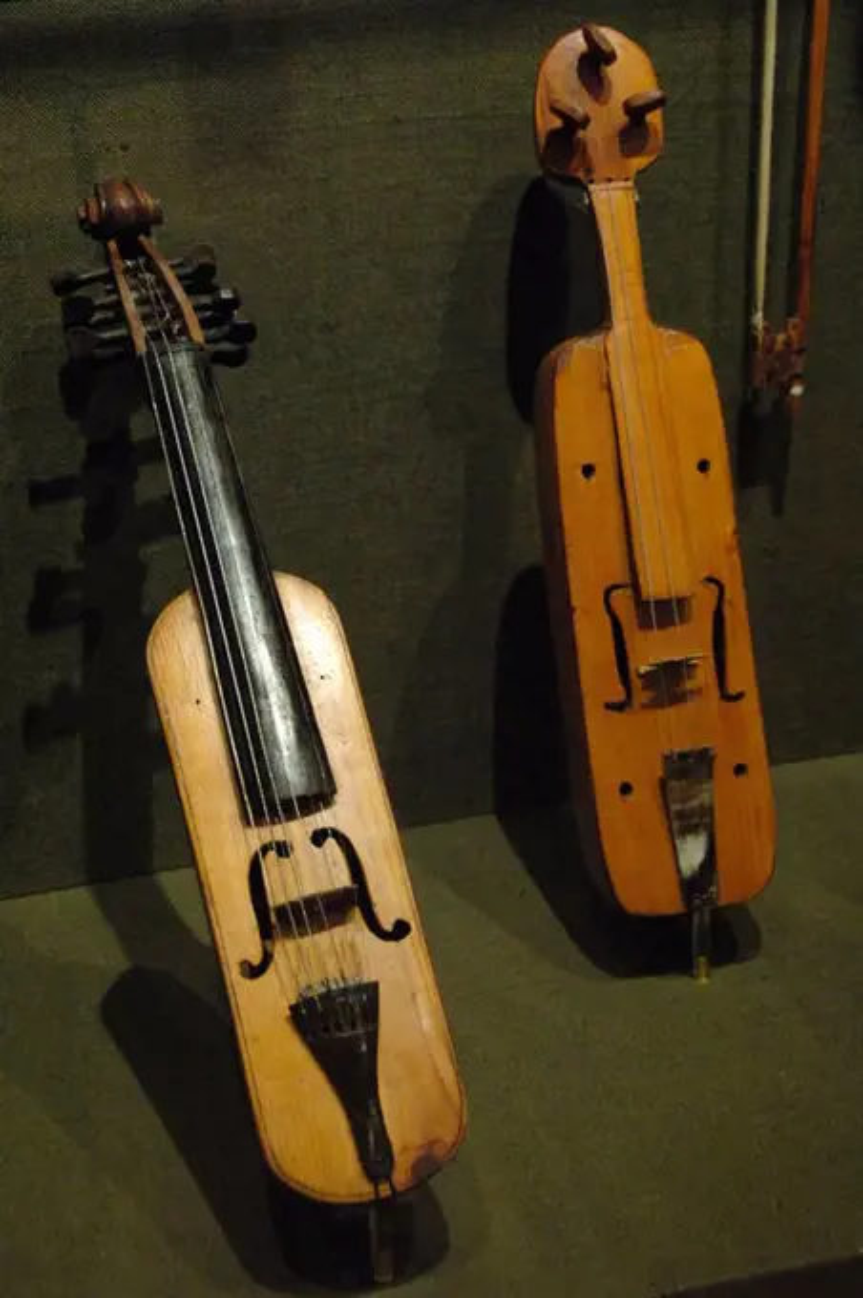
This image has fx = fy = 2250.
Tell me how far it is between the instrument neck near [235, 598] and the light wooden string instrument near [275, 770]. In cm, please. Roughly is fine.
About 10cm.
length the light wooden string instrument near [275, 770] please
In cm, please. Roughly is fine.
About 63cm.
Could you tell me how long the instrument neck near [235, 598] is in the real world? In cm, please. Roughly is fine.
About 28cm.
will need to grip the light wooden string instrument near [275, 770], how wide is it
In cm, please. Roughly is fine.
About 11cm.
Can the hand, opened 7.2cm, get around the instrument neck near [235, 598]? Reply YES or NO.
YES.
